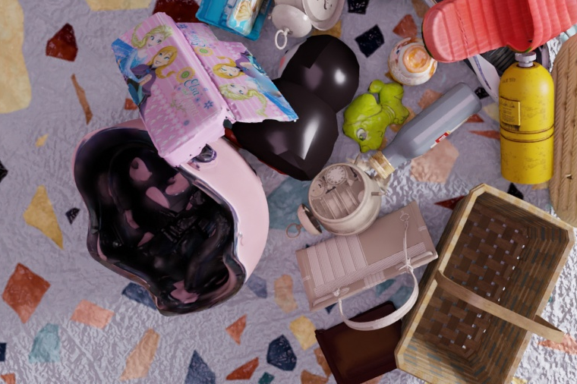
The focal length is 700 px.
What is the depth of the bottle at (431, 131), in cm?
91.7
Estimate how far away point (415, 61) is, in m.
0.87
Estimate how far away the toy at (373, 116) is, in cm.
93.4
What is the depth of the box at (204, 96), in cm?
80.4
